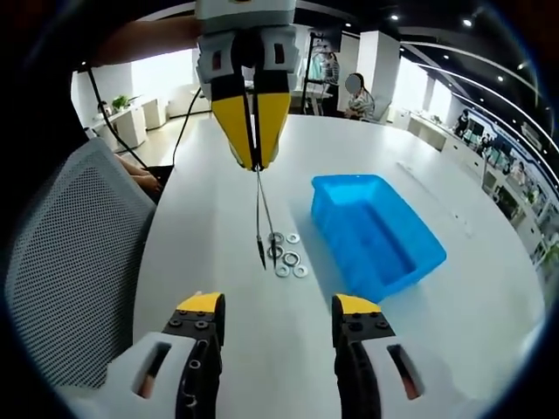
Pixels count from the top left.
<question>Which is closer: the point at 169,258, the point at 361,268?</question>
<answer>The point at 361,268</answer>
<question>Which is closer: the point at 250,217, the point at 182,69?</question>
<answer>The point at 250,217</answer>
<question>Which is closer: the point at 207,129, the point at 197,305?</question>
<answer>The point at 197,305</answer>
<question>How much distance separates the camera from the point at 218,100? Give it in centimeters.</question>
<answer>Approximately 9 cm</answer>
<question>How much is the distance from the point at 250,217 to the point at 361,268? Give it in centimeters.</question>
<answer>Approximately 16 cm</answer>
